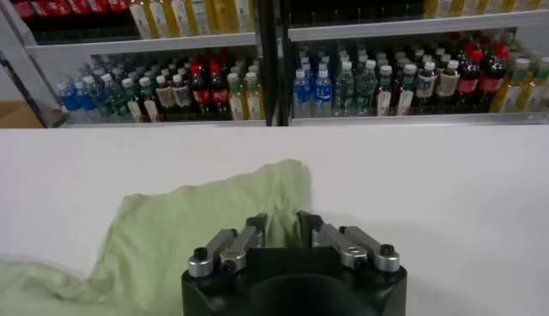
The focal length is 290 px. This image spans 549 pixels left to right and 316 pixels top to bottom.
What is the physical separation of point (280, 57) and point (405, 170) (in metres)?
0.780

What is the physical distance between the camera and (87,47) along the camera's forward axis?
1.039 meters

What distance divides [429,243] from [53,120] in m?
1.490

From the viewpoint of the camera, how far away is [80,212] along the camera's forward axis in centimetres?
26.4

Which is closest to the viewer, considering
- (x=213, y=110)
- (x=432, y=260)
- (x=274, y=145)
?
(x=432, y=260)

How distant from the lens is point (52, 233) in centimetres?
24.9

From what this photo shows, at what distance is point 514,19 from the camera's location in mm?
862

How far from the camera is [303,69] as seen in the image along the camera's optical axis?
1.090 m

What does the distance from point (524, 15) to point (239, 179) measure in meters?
1.075

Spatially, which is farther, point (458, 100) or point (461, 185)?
point (458, 100)

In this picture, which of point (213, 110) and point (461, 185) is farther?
point (213, 110)

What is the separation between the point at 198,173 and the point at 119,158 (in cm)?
10.3

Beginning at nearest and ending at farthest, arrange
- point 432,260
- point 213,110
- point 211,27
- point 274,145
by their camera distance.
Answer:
point 432,260, point 274,145, point 211,27, point 213,110

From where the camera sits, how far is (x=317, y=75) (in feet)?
3.549

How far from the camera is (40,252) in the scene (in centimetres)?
23.5

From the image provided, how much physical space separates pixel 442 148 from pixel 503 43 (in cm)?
110.7

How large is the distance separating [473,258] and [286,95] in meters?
0.912

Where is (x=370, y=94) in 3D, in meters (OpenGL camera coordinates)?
(0.347, 0.248, -1.063)

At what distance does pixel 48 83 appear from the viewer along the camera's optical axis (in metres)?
1.191

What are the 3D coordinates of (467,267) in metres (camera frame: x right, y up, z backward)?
(0.133, -0.074, -0.197)

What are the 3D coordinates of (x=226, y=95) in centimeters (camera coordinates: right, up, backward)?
(-20.1, 25.9, -112.8)

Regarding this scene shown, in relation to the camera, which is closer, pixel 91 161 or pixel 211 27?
pixel 91 161

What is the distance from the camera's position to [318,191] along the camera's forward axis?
0.850 feet
